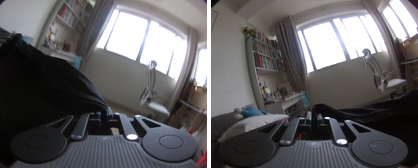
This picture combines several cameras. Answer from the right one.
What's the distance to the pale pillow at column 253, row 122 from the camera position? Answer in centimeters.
~35.7cm
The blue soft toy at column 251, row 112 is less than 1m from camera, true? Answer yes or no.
yes
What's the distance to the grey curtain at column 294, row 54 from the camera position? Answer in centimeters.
~191.8cm
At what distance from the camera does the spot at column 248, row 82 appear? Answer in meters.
~1.071m
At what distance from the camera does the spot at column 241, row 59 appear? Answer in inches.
~39.4in
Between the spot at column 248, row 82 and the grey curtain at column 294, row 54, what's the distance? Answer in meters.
~1.161m
